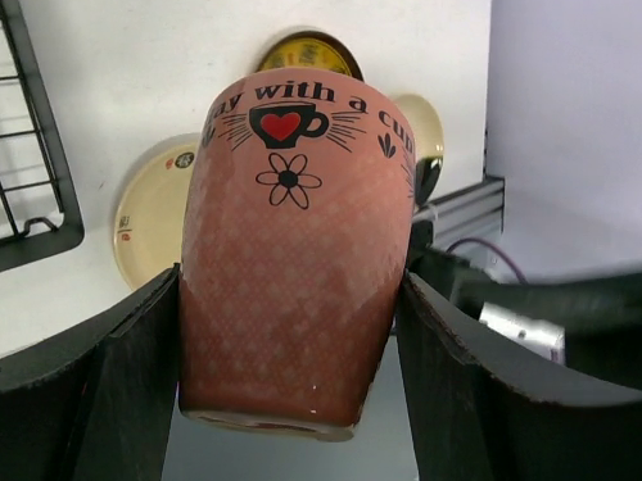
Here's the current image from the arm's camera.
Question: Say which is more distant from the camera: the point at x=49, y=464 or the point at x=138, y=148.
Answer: the point at x=138, y=148

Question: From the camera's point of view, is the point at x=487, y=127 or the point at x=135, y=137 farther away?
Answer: the point at x=487, y=127

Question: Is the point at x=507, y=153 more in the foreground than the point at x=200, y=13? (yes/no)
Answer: no

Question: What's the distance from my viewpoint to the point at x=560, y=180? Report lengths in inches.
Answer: 28.3in

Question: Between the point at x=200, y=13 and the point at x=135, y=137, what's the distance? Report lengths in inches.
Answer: 4.6in

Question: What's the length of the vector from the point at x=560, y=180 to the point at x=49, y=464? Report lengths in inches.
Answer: 30.0in

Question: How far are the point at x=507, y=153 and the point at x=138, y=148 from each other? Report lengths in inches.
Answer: 22.5in

